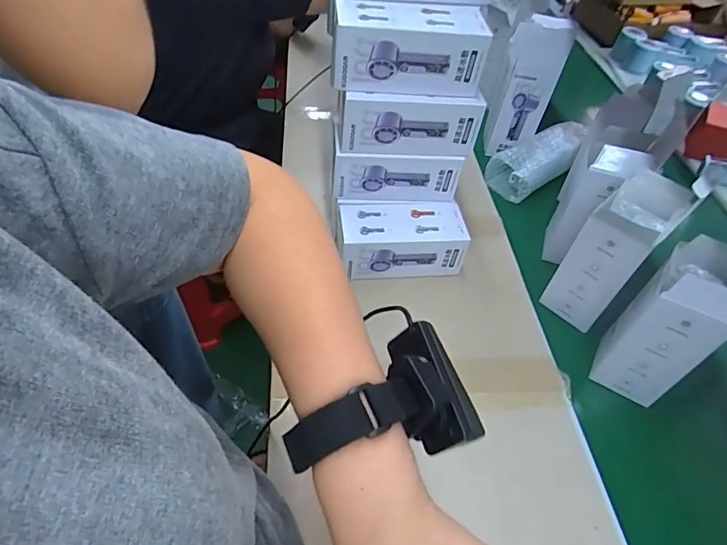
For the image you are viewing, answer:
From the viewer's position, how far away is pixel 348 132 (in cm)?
54.4

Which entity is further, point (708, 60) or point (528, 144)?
point (708, 60)

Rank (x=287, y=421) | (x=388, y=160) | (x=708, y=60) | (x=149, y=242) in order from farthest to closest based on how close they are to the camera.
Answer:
(x=708, y=60) > (x=388, y=160) > (x=287, y=421) > (x=149, y=242)

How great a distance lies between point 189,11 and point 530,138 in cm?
76.2

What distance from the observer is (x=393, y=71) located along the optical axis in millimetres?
508

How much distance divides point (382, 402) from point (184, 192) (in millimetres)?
143

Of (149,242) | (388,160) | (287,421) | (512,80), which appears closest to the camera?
(149,242)

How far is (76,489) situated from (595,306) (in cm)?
57.9

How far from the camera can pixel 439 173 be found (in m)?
0.59

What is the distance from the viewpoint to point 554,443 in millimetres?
482

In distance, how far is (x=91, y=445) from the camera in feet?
0.47

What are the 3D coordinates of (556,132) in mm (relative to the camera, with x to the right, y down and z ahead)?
(332, -241, 799)

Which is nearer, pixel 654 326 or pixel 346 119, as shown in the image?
pixel 654 326

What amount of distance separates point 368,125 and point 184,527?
1.529 ft

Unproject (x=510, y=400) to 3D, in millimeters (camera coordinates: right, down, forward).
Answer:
(166, 145, 525)

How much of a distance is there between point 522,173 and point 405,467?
63.9cm

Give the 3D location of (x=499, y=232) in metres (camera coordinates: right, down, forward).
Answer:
(0.212, -0.062, 0.726)

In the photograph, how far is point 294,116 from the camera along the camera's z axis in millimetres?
903

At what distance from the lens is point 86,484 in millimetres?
140

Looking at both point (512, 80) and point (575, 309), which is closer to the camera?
point (575, 309)

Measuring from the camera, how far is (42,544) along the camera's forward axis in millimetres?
129

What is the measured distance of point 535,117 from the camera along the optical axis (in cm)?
77.4

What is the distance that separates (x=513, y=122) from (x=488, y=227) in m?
0.21
